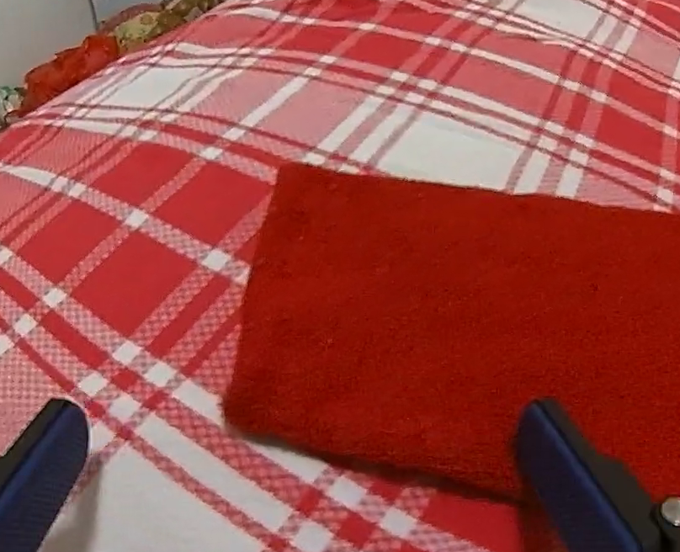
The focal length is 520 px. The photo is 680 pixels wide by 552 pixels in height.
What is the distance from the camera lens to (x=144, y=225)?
0.17 metres

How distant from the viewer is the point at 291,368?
0.12m

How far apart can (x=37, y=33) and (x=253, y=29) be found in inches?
57.86

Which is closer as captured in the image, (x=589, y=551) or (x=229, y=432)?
(x=589, y=551)

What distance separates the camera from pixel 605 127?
18.3 cm

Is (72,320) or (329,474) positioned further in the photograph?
(72,320)

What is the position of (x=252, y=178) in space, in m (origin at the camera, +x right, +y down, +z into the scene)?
(-0.031, -0.035, 0.179)

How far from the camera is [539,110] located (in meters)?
0.19

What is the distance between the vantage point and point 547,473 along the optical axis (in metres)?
0.09

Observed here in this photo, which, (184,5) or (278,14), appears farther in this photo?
(184,5)

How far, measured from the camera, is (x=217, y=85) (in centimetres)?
22.6

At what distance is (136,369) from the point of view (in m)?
0.13

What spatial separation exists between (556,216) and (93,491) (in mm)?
153

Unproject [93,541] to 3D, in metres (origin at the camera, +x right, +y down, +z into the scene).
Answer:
(-0.058, 0.065, 0.101)

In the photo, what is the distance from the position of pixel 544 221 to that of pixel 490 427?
0.07m

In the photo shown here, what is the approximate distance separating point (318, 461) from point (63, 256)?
118mm

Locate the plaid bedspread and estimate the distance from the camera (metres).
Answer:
(228, 204), 0.172 metres

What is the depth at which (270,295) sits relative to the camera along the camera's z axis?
0.14 m
